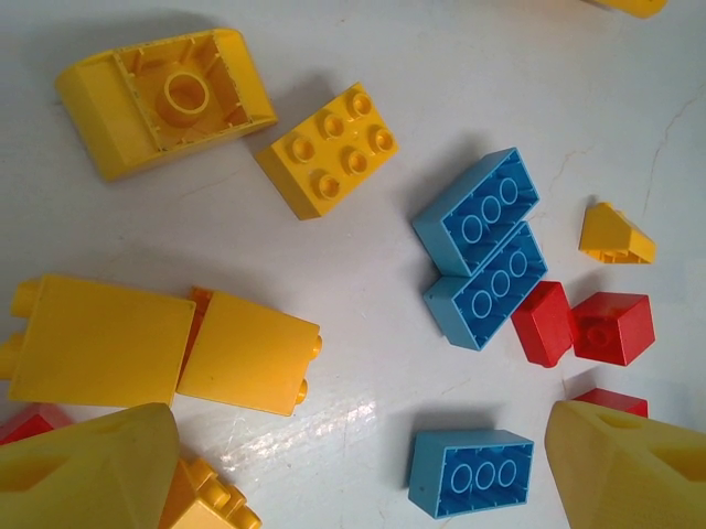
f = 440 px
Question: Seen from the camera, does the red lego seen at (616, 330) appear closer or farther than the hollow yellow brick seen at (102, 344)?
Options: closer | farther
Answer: farther

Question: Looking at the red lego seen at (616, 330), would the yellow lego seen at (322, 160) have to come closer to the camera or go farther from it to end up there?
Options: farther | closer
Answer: farther

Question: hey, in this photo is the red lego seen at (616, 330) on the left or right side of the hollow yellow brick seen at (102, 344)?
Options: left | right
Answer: right

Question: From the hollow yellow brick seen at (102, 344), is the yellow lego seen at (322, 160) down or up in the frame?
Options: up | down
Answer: up

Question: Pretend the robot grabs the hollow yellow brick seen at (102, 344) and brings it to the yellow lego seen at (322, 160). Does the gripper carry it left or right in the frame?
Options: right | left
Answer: right

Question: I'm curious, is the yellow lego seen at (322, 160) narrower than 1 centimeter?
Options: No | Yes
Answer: No

